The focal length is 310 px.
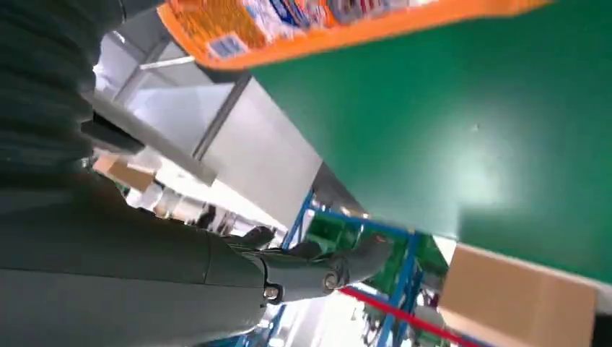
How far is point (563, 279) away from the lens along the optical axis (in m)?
0.47

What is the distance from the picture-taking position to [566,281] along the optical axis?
0.46m

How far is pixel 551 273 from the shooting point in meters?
0.48
